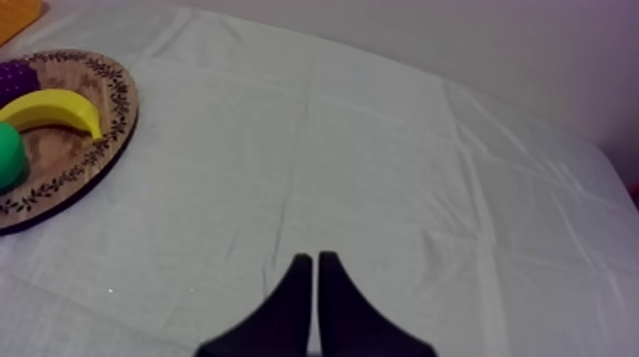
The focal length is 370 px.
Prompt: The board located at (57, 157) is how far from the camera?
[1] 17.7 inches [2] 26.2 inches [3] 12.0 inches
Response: [3] 12.0 inches

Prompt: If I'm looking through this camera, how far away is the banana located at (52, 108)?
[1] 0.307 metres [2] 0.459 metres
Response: [1] 0.307 metres

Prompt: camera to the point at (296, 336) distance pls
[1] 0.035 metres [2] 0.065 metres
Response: [2] 0.065 metres

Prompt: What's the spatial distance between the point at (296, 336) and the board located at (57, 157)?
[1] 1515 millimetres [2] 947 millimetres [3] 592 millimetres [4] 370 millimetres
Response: [4] 370 millimetres

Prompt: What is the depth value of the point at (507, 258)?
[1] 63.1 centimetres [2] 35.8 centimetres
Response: [2] 35.8 centimetres

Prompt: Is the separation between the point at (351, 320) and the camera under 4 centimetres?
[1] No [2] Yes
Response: [1] No

